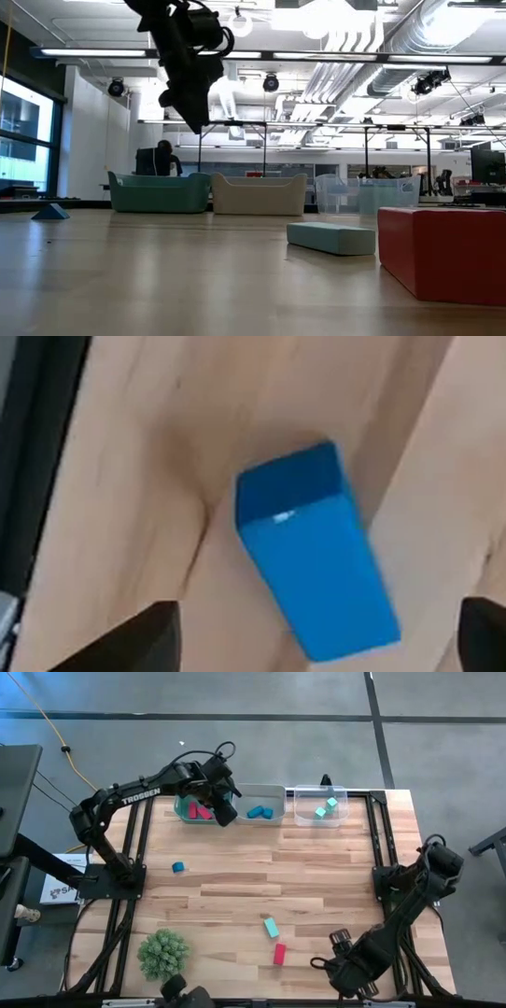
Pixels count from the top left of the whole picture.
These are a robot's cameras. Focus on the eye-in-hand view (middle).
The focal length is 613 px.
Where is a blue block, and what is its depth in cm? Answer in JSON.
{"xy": [313, 552], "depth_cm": 16.4}
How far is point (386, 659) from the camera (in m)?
0.190
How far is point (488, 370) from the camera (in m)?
0.162
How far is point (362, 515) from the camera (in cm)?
17.8
